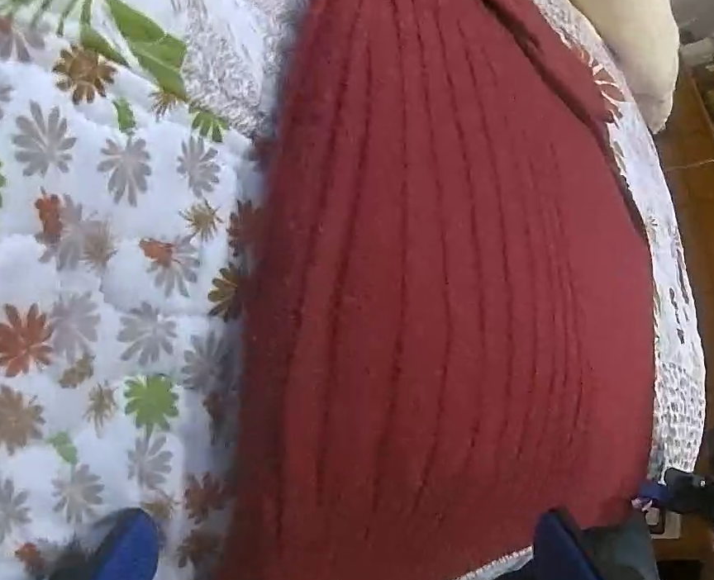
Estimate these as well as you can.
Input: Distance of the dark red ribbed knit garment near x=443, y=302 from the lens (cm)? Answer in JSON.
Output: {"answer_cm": 17.7}
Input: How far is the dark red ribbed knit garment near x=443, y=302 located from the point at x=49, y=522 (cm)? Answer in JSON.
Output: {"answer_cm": 14.0}
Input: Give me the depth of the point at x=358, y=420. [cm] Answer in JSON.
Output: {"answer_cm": 14.3}
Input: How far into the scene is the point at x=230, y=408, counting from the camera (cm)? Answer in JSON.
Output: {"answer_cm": 12.8}
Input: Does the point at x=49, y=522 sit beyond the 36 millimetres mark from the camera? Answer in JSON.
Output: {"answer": true}
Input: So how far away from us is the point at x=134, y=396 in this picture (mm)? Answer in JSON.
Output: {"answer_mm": 107}
